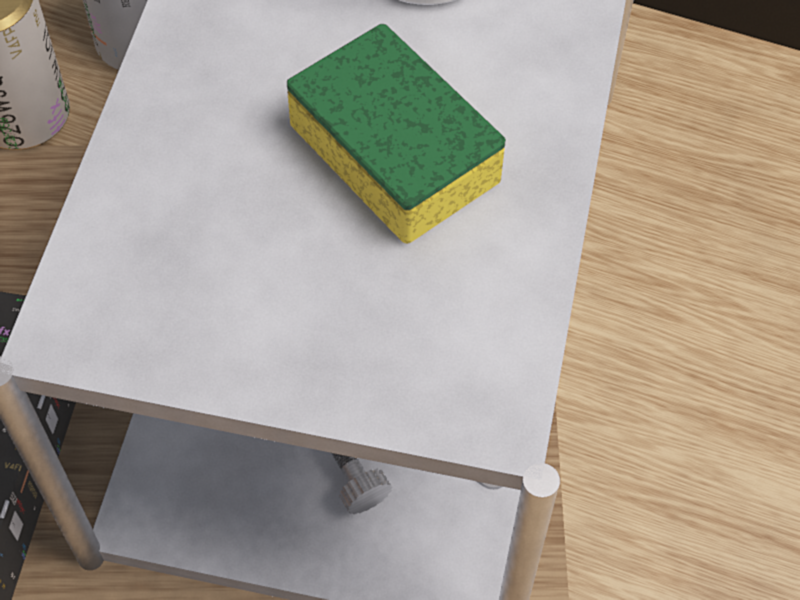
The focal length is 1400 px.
- How much distance separates the camera from the bolt near <361, 485> in millimeters?
- Approximately 785mm.
- The sponge near <395, 132> — depth in millimeters?
- Approximately 638mm.
- Find the distance between the surface at <556, 98> and the camera. Measure in millimeters.
- Approximately 692mm.
- How far off is the surface at <786, 555> from whoever took this picture in millimeters?
- Approximately 812mm.
- What's the z-distance of the surface at <595, 104> from the camera in millimeters?
- Approximately 690mm.
- Tell me the distance between the surface at <184, 527> and the surface at <786, 555>. Measure in millimeters.
- Approximately 348mm.
- Quick one: depth of the surface at <473, 490> in millimeters?
- Approximately 815mm.
